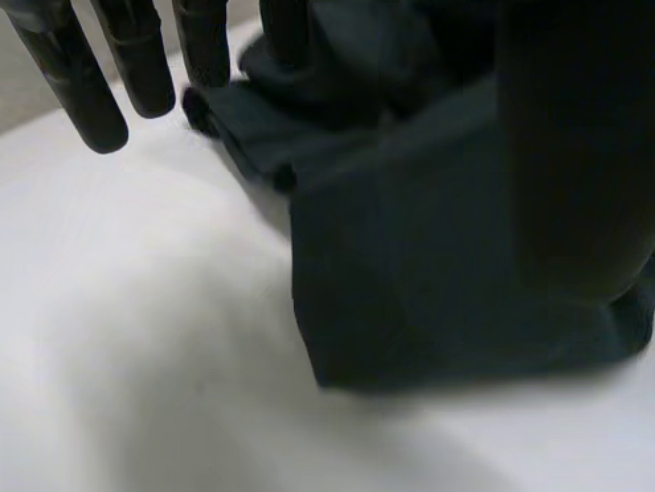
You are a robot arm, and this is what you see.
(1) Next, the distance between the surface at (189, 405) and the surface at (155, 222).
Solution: I'd say 0.173 m.
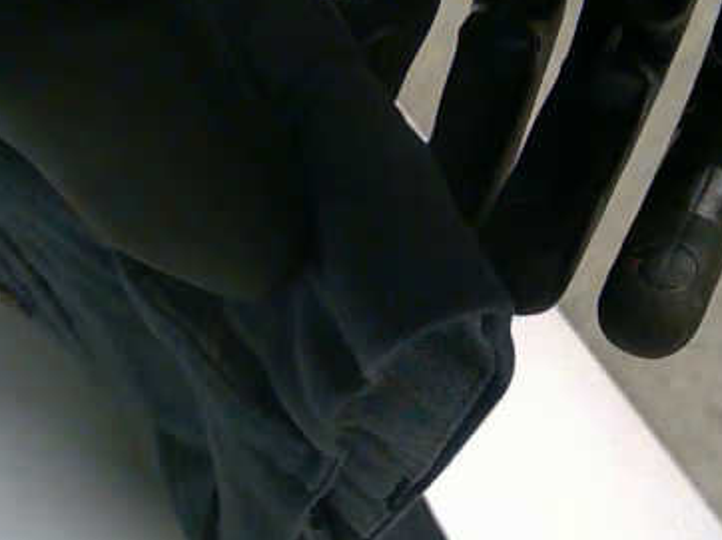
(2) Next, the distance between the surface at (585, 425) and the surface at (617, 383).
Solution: I'd say 0.095 m.
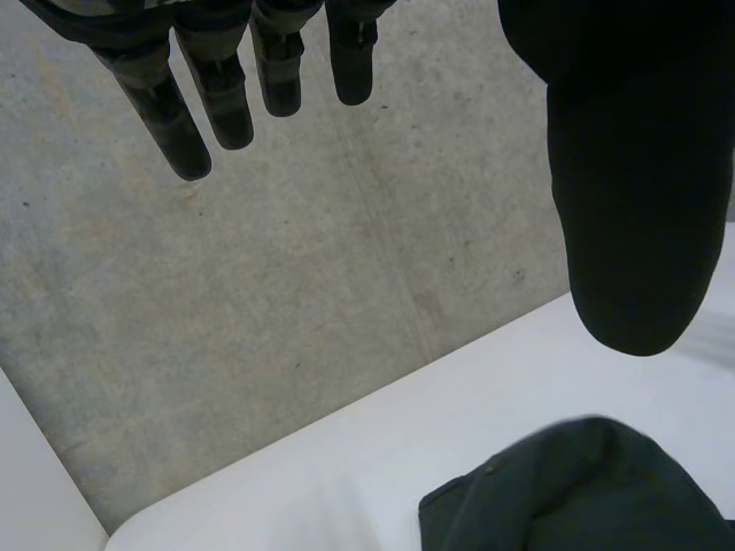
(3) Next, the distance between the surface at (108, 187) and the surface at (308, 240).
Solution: I'd say 0.286 m.
